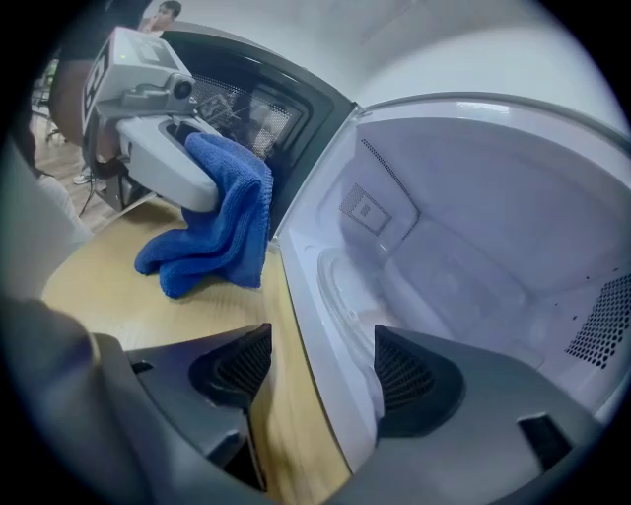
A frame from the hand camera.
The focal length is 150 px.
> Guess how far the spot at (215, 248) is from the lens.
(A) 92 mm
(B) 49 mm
A
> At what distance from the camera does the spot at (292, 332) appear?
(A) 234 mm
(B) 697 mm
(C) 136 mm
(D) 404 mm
C
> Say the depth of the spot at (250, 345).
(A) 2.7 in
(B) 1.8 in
A
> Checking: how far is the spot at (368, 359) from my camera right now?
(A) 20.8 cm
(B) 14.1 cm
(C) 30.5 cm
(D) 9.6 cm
D
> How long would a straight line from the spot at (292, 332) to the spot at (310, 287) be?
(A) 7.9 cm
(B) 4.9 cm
B
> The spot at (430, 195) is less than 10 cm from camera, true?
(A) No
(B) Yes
A
